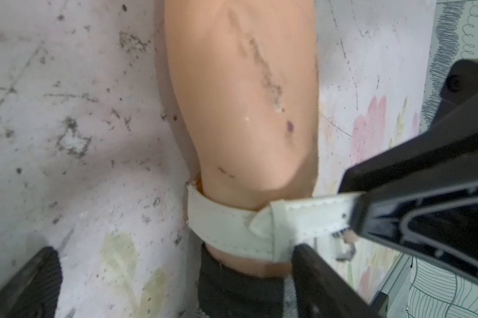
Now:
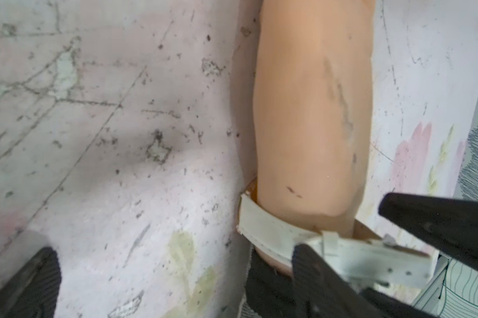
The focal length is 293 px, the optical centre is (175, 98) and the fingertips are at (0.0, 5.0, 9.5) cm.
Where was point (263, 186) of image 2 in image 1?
[203, 172]
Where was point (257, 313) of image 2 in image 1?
[208, 316]
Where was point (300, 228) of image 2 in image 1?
[244, 210]
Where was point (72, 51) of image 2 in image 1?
out of view
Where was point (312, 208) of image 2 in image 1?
[248, 185]
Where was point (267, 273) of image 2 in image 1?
[213, 269]
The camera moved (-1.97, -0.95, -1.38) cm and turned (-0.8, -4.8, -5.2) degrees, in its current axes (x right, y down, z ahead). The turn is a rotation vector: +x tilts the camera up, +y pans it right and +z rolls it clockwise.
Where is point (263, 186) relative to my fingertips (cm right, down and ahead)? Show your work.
Match in image 1: (203, 172)
Lens distortion: small
With the camera's turn undone = (203, 172) rotated by (0.8, 4.8, 5.2) degrees = (221, 172)
Disparity in x = 221 - 263 = -42 px
Pixels from centre = 221 - 175 = 46 px
Depth = (focal length * move right - pixels from centre * move ahead) / disparity = (293 * (-1.97) - 46 * (-1.38)) / (-42) = (-577.21 - (-63.48)) / (-42) = -513.73 / (-42) = 12.2 cm
Right of the camera: about 3.7 cm
Down from the camera: about 3.4 cm
Offset = (right, down, depth) - fingertips = (3.7, 3.4, 12.2) - (0.0, 5.0, 9.5) = (3.7, -1.6, 2.7) cm
Between the fingers? no
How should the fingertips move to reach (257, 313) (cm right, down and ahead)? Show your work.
Match in image 1: (208, 316)
Lens distortion: small
With the camera's turn undone = (208, 316) rotated by (0.8, 4.8, 5.2) degrees = (213, 315)
Disparity in x = 213 - 257 = -44 px
Pixels from centre = 213 - 175 = 38 px
Depth = (focal length * move right - pixels from centre * move ahead) / disparity = (293 * (-1.97) - 38 * (-1.38)) / (-44) = (-577.21 - (-52.44)) / (-44) = -524.77 / (-44) = 11.9 cm
Right of the camera: about 3.3 cm
Down from the camera: about 8.2 cm
Offset = (right, down, depth) - fingertips = (3.3, 8.2, 11.9) - (0.0, 5.0, 9.5) = (3.3, 3.2, 2.4) cm
Between the fingers? no
